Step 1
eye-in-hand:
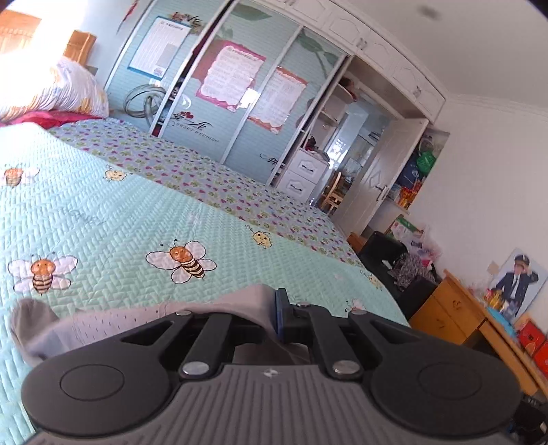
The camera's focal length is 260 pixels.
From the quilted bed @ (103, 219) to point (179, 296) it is 0.3 m.
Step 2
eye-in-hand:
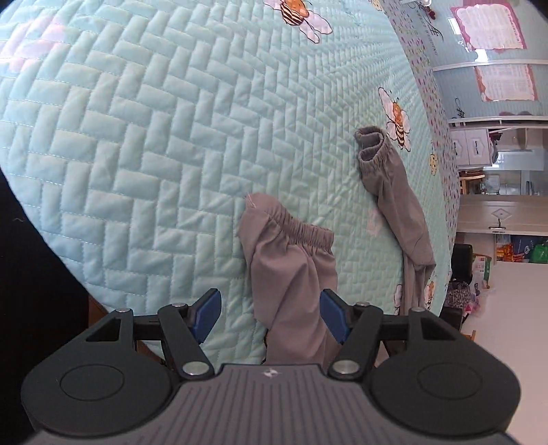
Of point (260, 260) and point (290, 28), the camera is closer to point (260, 260).
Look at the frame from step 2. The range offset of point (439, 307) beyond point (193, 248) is 0.7 m.
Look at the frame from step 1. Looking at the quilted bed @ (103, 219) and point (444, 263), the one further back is point (444, 263).
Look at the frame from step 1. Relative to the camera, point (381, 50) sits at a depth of 1.9 m.
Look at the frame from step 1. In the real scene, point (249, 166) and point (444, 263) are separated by 2.0 m, point to point.
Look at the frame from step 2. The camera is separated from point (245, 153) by 0.2 m.
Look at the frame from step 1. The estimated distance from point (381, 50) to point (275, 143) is 1.5 m.
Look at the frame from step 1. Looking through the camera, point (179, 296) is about 0.5 m away.
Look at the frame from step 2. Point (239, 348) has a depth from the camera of 0.2 m.
